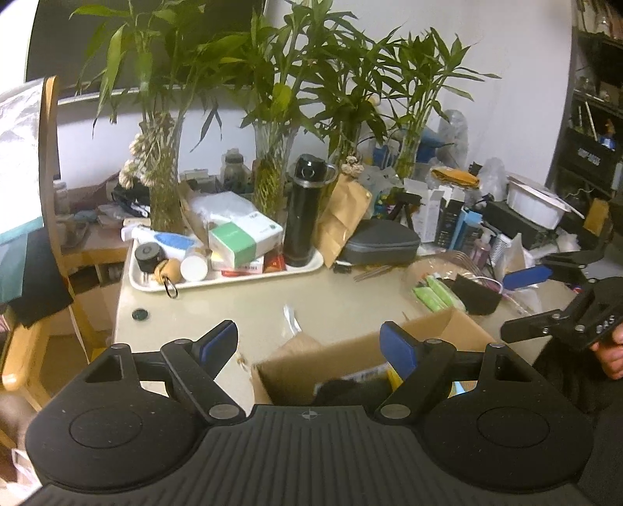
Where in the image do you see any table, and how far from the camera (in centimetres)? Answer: (241, 304), 53cm
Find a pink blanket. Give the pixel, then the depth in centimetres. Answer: This photo doesn't show any pink blanket.
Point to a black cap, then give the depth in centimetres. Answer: (140, 314), 45cm
